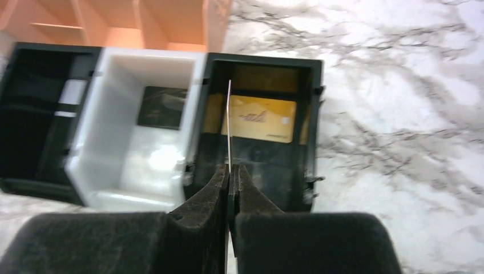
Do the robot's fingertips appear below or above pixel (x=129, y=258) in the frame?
above
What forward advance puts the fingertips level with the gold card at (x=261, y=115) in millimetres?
approx. 142 millimeters
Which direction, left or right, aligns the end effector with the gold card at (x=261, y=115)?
right
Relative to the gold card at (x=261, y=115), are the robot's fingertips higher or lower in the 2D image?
lower
